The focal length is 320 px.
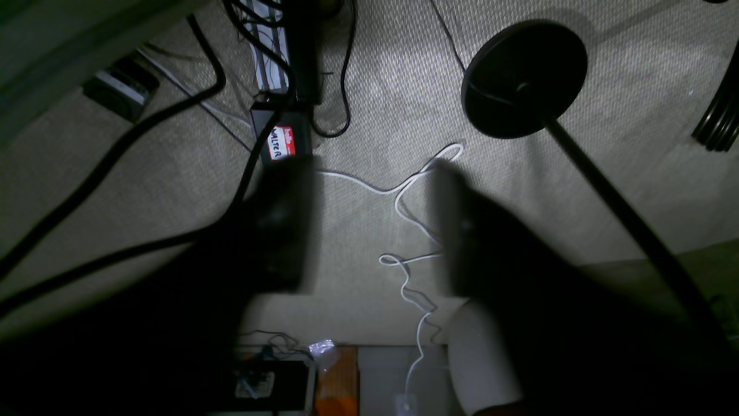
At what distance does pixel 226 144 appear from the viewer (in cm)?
64.1

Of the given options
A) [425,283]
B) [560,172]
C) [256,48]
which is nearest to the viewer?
[256,48]

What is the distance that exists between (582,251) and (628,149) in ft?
1.202

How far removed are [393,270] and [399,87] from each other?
576 mm

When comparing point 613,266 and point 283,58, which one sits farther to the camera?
point 613,266

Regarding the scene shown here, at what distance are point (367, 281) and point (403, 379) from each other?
0.647 m

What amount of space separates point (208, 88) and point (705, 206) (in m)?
1.221

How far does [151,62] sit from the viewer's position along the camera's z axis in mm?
528

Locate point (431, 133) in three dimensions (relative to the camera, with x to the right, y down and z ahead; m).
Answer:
(0.126, -0.154, 0.653)

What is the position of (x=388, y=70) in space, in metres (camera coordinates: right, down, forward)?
(0.032, -0.245, 0.561)

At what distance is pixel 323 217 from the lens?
816 millimetres

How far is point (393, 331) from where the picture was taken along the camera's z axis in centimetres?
129.3

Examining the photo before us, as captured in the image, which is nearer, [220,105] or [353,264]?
[220,105]

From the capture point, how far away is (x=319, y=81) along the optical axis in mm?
554

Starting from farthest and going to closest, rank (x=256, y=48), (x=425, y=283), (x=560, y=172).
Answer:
(x=425, y=283), (x=560, y=172), (x=256, y=48)

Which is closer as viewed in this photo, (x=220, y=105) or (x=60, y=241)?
(x=220, y=105)

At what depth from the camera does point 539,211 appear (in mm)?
823

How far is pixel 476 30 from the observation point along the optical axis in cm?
52.0

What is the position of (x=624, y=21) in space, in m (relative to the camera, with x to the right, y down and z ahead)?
(0.418, -0.307, 0.513)

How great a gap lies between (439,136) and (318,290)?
2.175 feet

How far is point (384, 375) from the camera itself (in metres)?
1.388

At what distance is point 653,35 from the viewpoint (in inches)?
20.81

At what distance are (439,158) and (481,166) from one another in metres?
0.105
